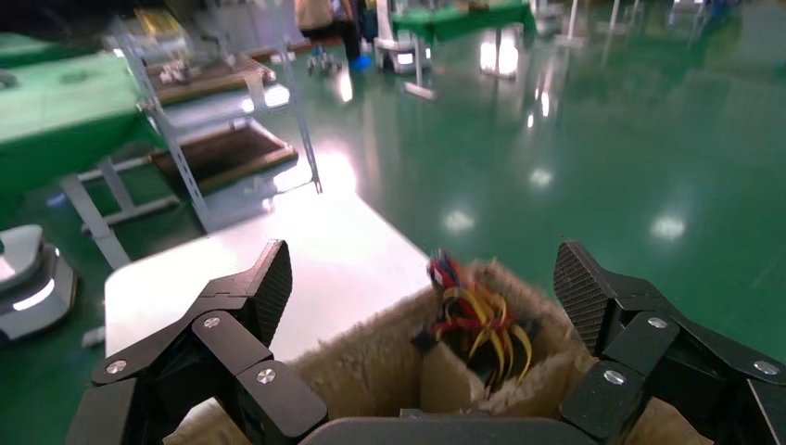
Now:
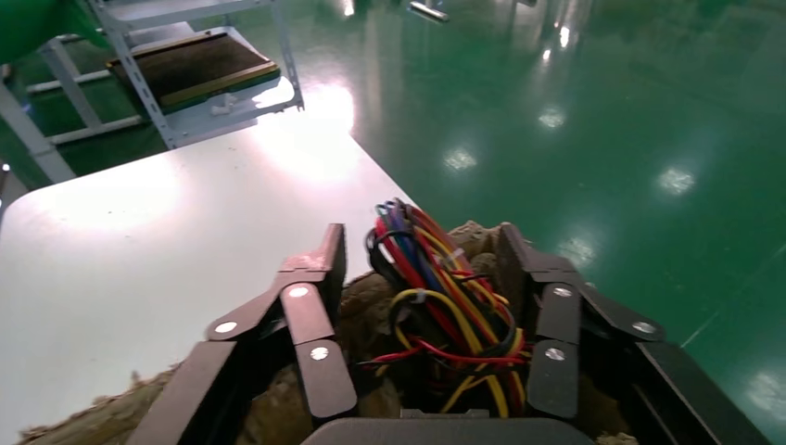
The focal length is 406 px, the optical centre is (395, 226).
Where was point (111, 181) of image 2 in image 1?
[184, 256]
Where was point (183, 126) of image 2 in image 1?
[219, 207]
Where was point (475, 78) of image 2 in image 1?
[467, 147]
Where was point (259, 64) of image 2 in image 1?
[278, 148]
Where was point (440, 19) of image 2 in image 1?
[430, 100]
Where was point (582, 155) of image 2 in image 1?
[569, 209]
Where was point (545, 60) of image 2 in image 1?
[529, 127]
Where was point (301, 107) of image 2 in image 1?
[318, 184]
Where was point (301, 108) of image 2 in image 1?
[318, 185]
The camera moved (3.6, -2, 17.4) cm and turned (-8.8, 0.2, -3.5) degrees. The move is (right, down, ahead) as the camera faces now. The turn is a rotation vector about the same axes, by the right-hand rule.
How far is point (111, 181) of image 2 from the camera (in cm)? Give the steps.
Same point in image 1: (184, 256)
Lens distortion: small
Without the rotation = (184, 256) rotated by (8.8, -0.2, 3.5) degrees = (182, 180)
Disparity in x = 182 - 111 = 71 px
Pixels from centre = 182 - 395 = -213 px
Depth = (focal length · move right - pixels from centre · move ahead) / disparity = (406 · 3.6 - (-213) · 17.4) / 71 = (1461.6 - (-3706.2)) / 71 = 5167.8 / 71 = 72.8 cm
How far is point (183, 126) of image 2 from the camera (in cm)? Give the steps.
Same point in image 1: (219, 207)
Lens distortion: small
Without the rotation = (219, 207) rotated by (8.8, -0.2, 3.5) degrees = (217, 132)
Disparity in x = 217 - 183 = 34 px
Pixels from centre = 217 - 395 = -178 px
Depth = (focal length · move right - pixels from centre · move ahead) / disparity = (406 · 3.6 - (-178) · 17.4) / 34 = (1461.6 - (-3097.2)) / 34 = 4558.8 / 34 = 134.1 cm
